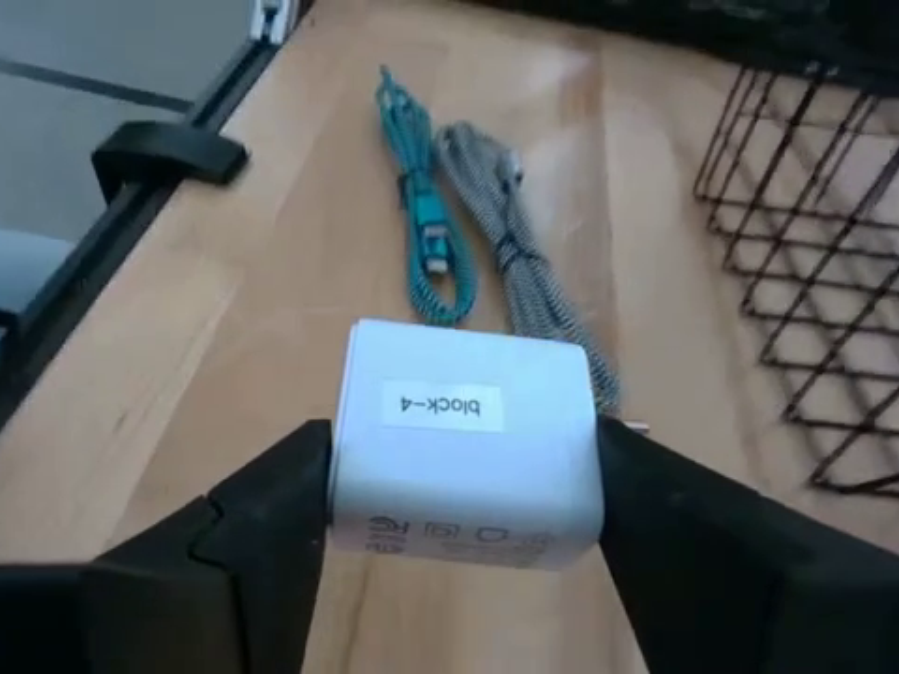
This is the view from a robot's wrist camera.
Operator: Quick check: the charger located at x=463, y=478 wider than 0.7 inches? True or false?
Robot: True.
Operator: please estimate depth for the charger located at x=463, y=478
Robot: 0.092 meters from the camera.
